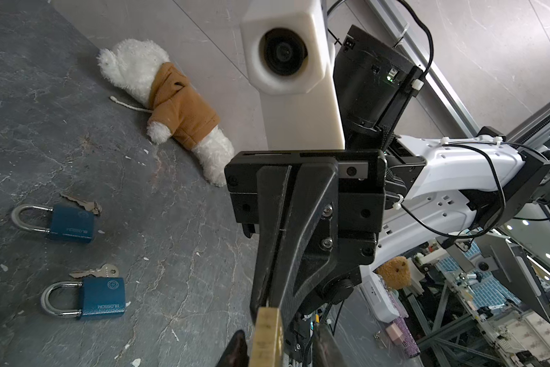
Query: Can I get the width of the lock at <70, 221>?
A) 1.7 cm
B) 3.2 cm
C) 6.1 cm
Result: B) 3.2 cm
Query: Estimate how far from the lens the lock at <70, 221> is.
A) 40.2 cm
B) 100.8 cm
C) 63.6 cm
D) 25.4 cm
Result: D) 25.4 cm
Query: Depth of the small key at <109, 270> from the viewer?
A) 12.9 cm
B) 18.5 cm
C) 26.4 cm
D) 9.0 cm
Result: C) 26.4 cm
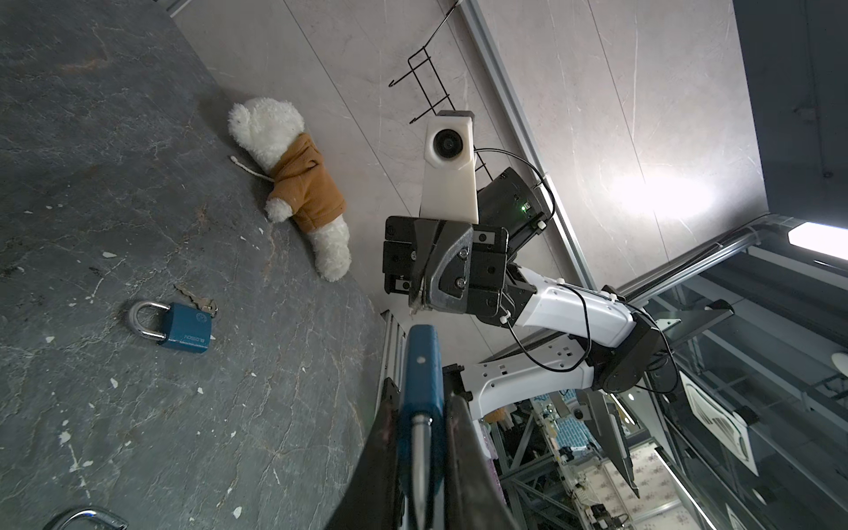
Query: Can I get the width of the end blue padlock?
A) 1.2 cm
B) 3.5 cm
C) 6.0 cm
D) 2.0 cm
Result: B) 3.5 cm
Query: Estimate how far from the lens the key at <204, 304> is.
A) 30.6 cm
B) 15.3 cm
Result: A) 30.6 cm
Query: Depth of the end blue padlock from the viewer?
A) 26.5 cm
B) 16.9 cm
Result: A) 26.5 cm
